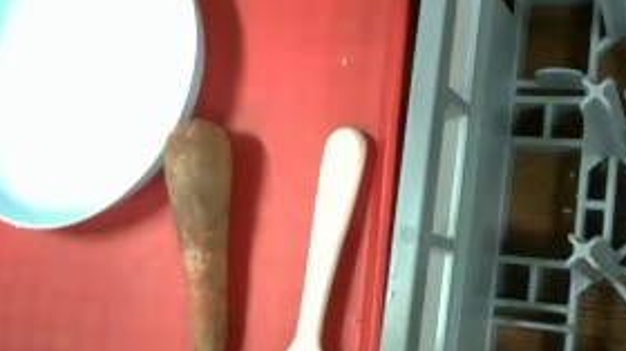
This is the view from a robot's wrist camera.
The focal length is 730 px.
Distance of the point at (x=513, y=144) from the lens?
31 centimetres from the camera.
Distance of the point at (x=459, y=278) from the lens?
27 centimetres from the camera.
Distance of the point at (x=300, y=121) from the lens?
38 centimetres from the camera.
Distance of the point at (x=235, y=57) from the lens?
40 centimetres from the camera.
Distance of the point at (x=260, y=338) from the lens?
36 centimetres from the camera.
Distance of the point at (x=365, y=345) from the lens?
33 centimetres from the camera.
